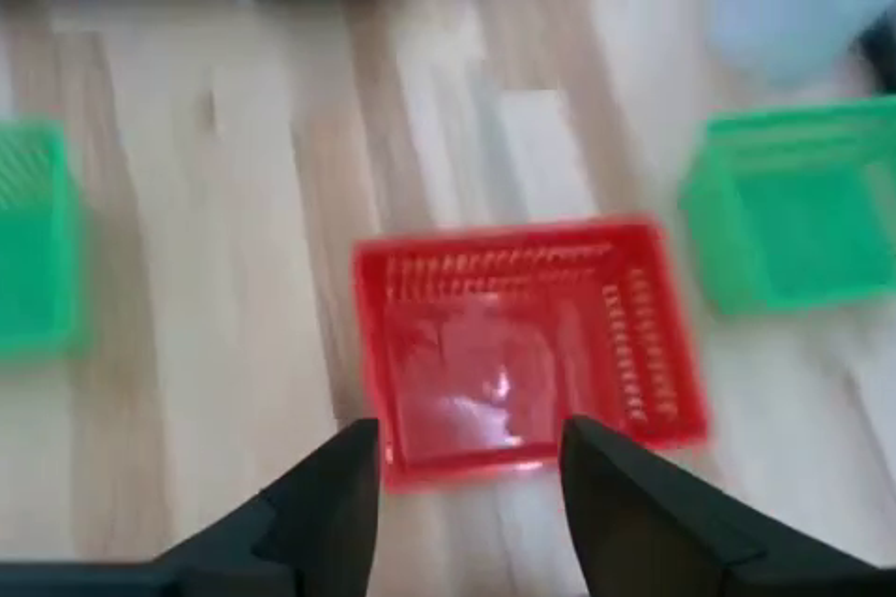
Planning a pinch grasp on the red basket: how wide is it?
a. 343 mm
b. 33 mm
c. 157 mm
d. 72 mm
c
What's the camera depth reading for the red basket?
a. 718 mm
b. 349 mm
b
